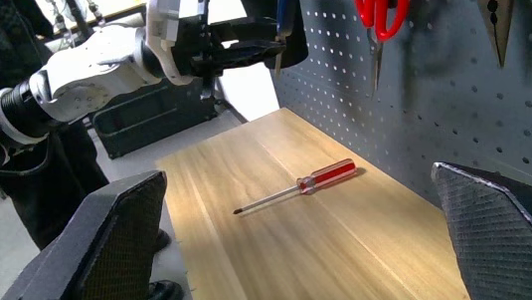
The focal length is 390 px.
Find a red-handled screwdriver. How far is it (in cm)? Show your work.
Position in the image: (342, 170)
Opposite edges: (237, 213), (354, 165)
Size in pixels = √((354 − 237)² + (213 − 165)²) = 126 px
Physical size ≈ 17.7 cm
Depth = focal length × physical size / size in pixels = 390 × 17.7 / 126 = 54.8 cm
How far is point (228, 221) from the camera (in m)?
0.534
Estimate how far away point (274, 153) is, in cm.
66.9
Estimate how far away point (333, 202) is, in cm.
50.7
